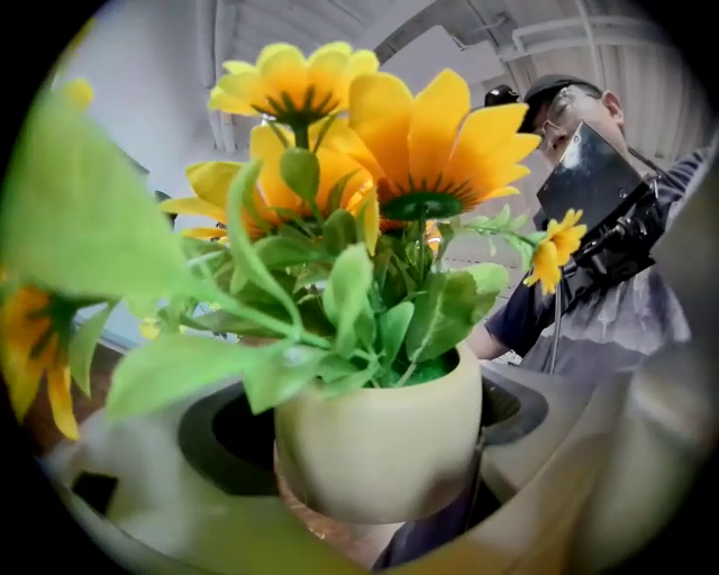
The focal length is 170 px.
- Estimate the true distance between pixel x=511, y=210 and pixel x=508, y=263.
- 2.021 meters
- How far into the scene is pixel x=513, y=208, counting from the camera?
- 1.890 meters
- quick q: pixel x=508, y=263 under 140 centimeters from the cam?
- No
